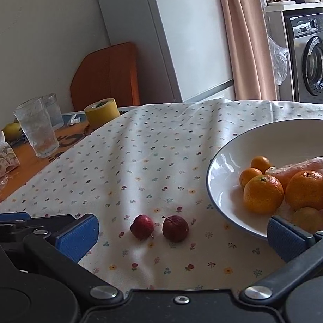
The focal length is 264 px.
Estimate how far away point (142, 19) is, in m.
1.017
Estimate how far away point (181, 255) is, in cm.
23.0
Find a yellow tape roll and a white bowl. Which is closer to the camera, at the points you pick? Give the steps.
Yellow tape roll: pixel (101, 111), depth ≈ 58.3 cm
White bowl: pixel (297, 135), depth ≈ 31.2 cm
Compare the depths: 31.2 < 58.3
Closer: white bowl
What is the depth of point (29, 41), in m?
1.085
